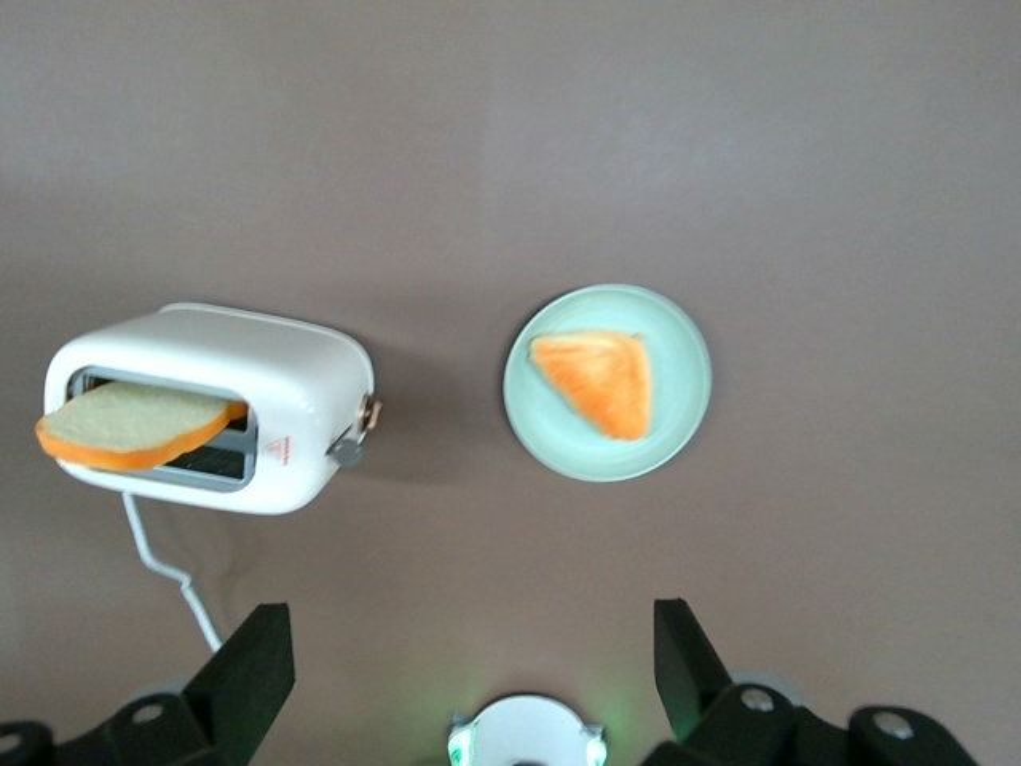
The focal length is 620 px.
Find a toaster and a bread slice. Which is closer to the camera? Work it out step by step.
Toaster: pixel (299, 374), depth ≈ 49.0 cm
Bread slice: pixel (600, 371), depth ≈ 58.1 cm
Compare the depths: 49.0 < 58.1
Closer to the camera: toaster
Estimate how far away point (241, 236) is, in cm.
59.4
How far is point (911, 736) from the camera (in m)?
0.084
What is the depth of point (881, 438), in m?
0.634
